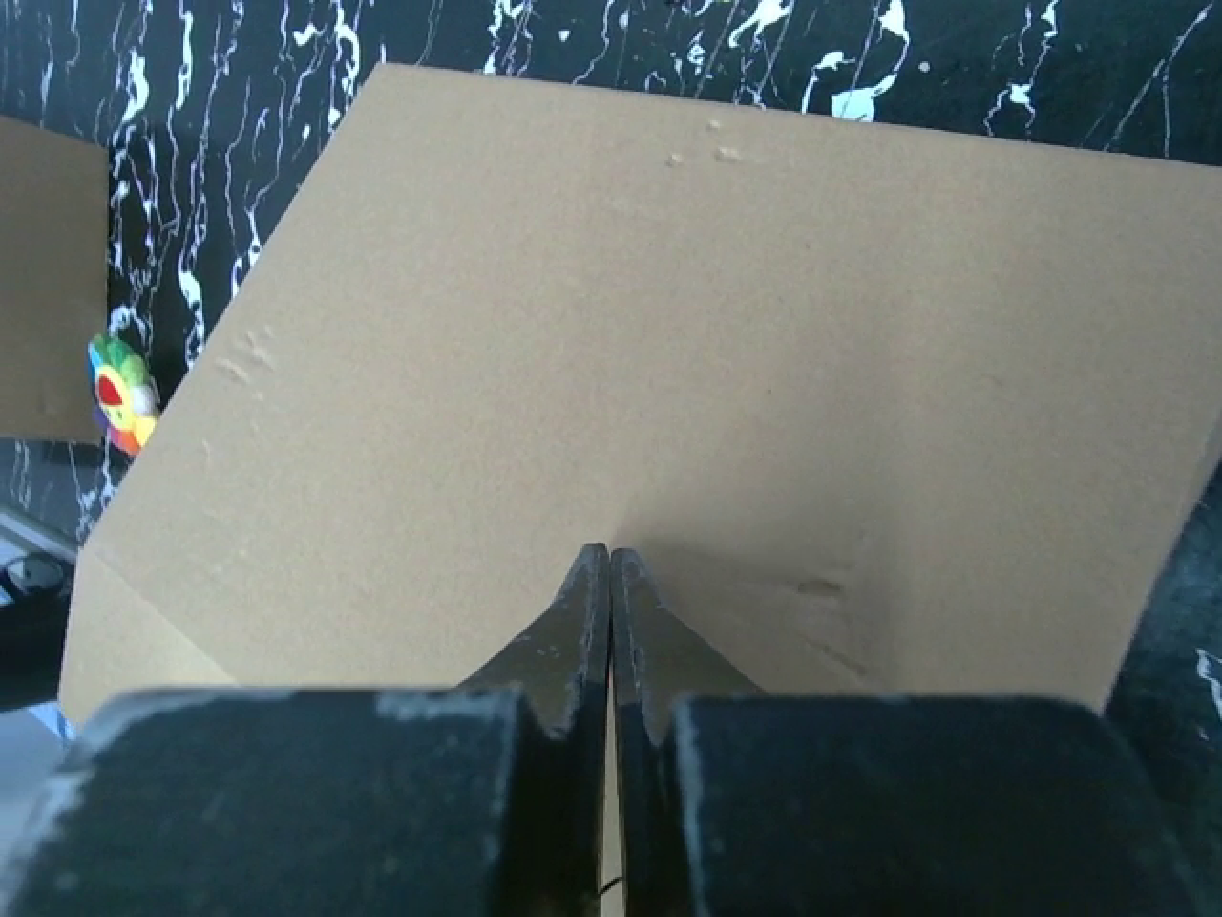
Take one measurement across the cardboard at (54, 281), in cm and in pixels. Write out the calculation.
Real size ~ 17.9 cm
Edges: (54, 134), (54, 438)
Size in pixels = 438 - 134 = 304 px
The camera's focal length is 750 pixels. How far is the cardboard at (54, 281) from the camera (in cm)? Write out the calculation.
Distance = focal length * real size / size in pixels = 750 * 17.9 / 304 = 44.2 cm
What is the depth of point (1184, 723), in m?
0.18
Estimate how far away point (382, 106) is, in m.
0.24
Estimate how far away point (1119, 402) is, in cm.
12.8
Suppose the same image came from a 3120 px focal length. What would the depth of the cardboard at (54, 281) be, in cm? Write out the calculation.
Distance = focal length * real size / size in pixels = 3120 * 17.9 / 304 = 183.7 cm
